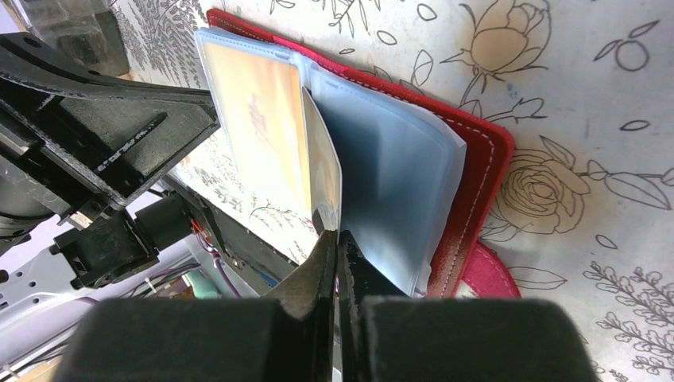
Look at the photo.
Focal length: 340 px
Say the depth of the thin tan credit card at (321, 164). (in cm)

around 14.0 cm

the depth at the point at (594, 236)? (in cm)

around 8.4 cm

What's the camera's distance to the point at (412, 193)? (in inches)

around 4.2 in

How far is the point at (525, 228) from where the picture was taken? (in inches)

around 3.8 in

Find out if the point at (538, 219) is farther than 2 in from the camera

yep

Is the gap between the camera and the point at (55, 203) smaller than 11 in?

yep

